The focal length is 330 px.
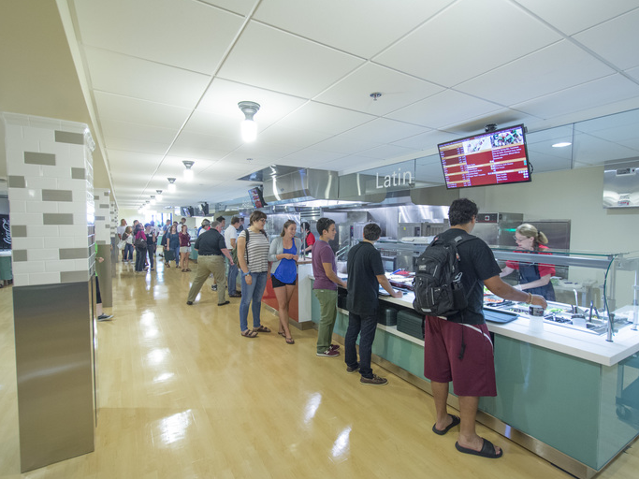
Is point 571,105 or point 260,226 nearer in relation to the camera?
point 571,105

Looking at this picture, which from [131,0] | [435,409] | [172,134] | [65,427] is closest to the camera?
[131,0]

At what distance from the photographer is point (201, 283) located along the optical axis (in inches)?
252

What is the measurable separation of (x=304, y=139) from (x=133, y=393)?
11.3 ft

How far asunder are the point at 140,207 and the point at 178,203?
173 inches

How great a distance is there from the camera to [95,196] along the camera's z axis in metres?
6.24

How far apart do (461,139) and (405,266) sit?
1.74m

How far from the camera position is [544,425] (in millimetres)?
2213

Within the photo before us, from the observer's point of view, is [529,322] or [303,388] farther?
[303,388]

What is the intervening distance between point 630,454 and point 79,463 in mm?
3870

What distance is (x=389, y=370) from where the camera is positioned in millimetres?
3583

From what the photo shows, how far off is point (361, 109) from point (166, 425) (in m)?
3.30

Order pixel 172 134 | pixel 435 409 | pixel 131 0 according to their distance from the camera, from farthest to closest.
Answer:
pixel 172 134 > pixel 435 409 > pixel 131 0

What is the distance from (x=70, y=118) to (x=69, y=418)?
2.11 m

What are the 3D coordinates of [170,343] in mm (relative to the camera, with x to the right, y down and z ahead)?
(-1981, 1397, 4395)

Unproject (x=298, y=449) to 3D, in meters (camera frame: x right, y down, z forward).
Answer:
(-0.15, 1.53, 2.36)

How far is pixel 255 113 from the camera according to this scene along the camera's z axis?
3312 millimetres

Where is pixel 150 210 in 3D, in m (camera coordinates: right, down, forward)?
(-11.03, -1.85, 21.62)

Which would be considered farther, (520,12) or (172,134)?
(172,134)

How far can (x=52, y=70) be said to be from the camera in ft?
5.75

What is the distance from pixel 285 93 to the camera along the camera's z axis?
2.85 metres

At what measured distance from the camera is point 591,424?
197 centimetres

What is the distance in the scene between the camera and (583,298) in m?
2.63
